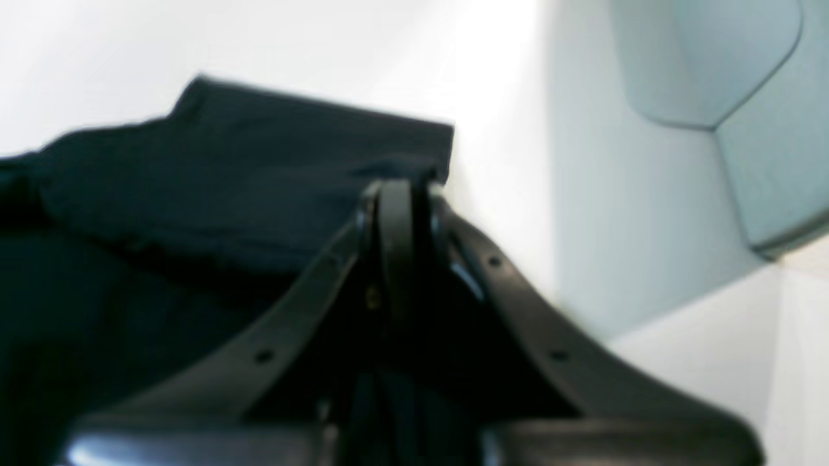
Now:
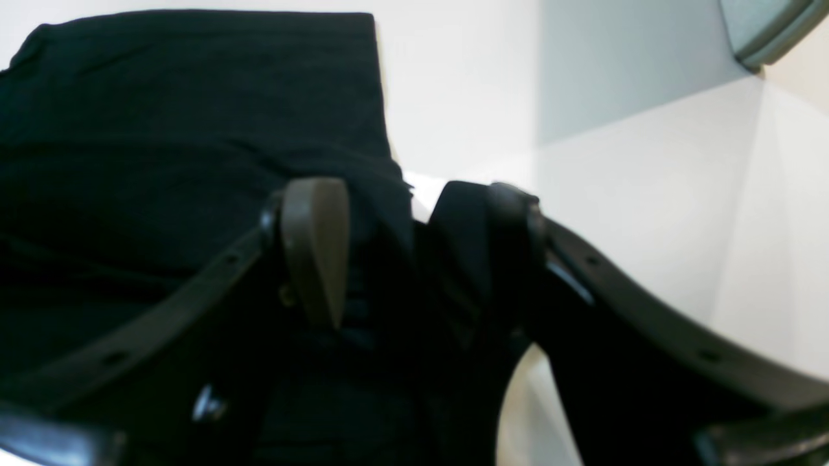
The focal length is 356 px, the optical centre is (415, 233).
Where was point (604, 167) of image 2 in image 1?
hidden
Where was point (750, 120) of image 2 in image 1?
[775, 314]
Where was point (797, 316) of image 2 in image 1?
out of view
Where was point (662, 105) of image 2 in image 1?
[685, 305]
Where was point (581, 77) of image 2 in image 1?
[601, 281]
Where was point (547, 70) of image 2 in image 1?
[566, 277]
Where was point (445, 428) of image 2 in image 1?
out of view
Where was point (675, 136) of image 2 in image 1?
[702, 342]
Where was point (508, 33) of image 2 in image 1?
[525, 238]
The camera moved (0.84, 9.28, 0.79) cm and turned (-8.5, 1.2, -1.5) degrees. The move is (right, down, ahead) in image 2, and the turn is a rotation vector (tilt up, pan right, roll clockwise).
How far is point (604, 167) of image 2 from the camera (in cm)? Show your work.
In image 1: hidden, so can't triangulate
Depth: about 19.4 cm
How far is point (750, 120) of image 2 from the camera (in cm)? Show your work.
In image 1: (775, 314)
Lens distortion: small
Without the rotation = (775, 314) rotated by (8.5, -1.2, 1.5) degrees = (751, 268)
Disparity in y = 268 - 120 = 148 px
Pixels from centre = 268 - 233 = 35 px
Depth = (focal length * move down - pixels from centre * move ahead) / disparity = (356 * 9.28 - 35 * 0.79) / 148 = (3303.68 - 27.65) / 148 = 3276.03 / 148 = 22.1 cm
